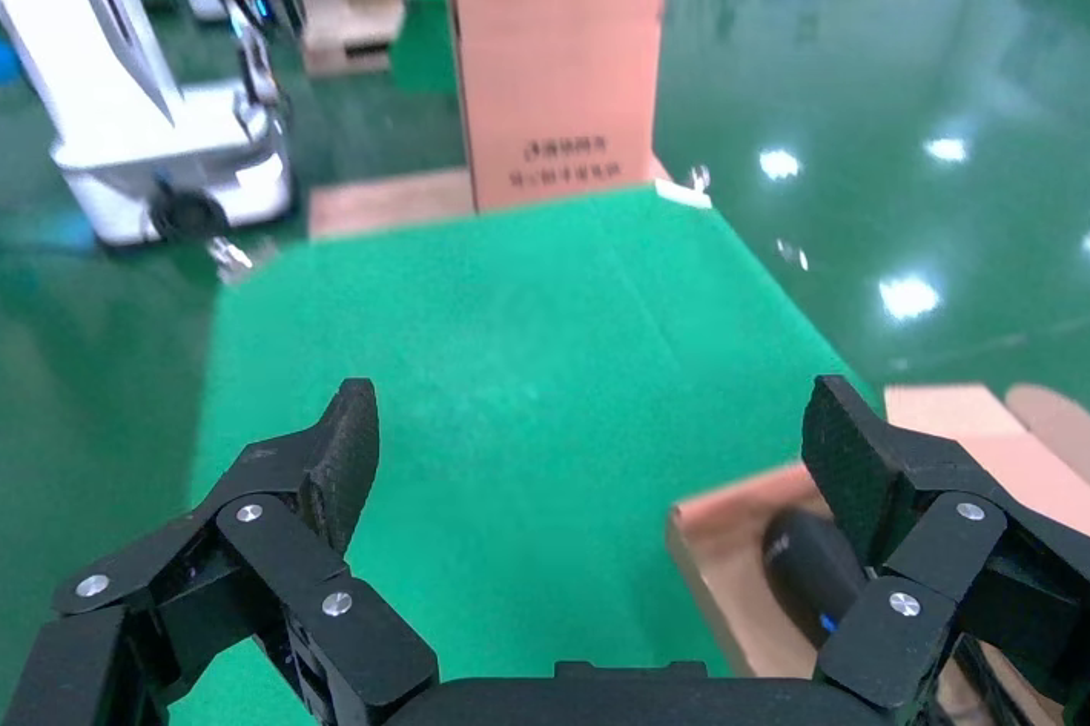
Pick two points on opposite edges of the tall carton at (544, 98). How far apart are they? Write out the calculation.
Physical span ≈ 38.3 cm
Edges: (461, 100), (654, 97)
Span in the image = √((654 − 461)² + (100 − 97)²) = 193 px
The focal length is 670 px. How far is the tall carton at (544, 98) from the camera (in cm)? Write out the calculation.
Depth = focal length × physical span ÷ span in the image = 670 × 38.3 ÷ 193 = 133.0 cm
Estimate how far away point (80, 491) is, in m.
1.38
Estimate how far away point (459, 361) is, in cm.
64.8
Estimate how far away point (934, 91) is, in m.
2.27
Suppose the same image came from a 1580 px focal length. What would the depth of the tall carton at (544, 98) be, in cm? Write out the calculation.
Depth = focal length × physical span ÷ span in the image = 1580 × 38.3 ÷ 193 = 313.5 cm
